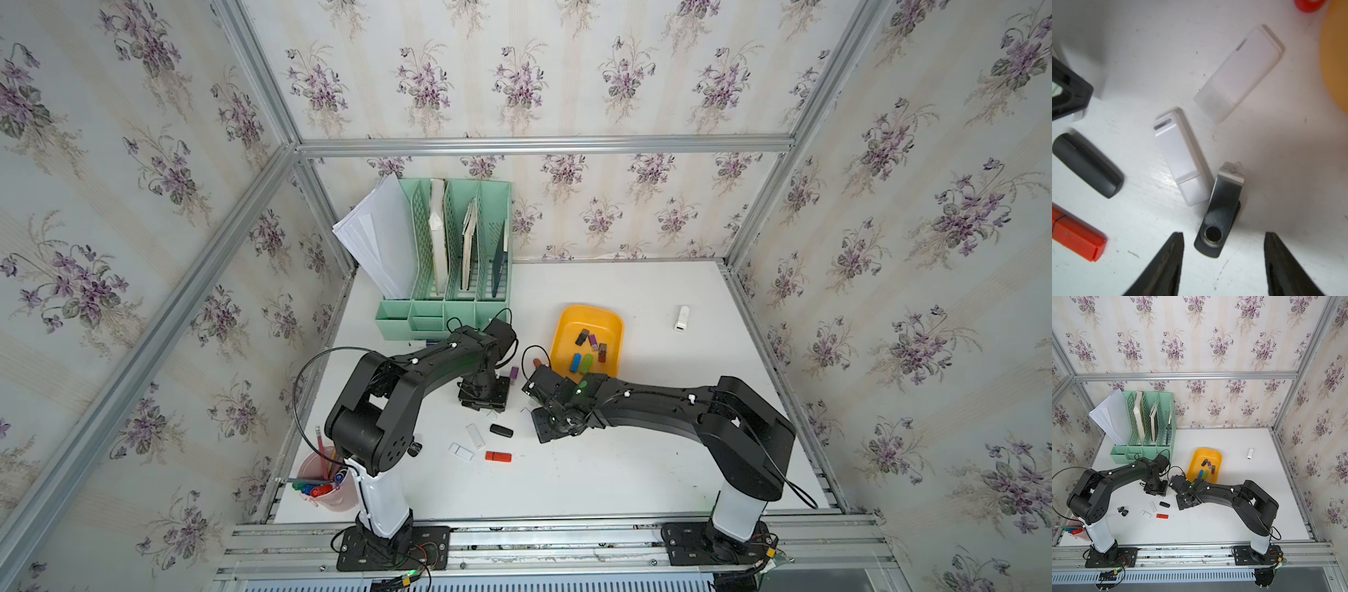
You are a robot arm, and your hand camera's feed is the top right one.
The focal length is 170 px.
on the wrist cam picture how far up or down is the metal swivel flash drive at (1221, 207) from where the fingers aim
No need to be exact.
For the arm to point straight at the metal swivel flash drive at (1221, 207), its up/down shift in the gripper's own frame is 1 cm up.

